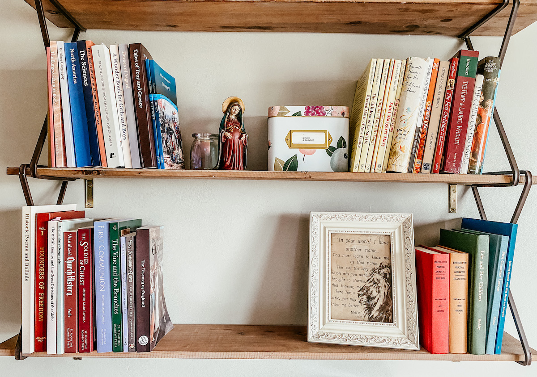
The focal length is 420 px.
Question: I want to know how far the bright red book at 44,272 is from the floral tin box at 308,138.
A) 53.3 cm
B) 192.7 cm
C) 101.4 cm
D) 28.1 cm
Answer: A) 53.3 cm

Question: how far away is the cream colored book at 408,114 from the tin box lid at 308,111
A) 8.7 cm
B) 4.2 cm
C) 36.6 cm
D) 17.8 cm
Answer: D) 17.8 cm

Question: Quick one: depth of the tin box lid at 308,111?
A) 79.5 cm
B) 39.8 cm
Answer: A) 79.5 cm

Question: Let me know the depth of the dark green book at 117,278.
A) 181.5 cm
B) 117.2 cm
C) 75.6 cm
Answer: C) 75.6 cm

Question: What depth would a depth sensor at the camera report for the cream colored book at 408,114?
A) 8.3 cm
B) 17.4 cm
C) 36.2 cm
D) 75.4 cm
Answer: D) 75.4 cm

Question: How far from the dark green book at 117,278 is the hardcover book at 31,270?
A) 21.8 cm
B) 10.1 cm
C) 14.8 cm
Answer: C) 14.8 cm

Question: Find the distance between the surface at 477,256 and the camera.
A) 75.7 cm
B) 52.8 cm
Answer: A) 75.7 cm

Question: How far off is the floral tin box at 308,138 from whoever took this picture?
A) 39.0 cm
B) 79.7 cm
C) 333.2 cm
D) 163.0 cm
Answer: B) 79.7 cm

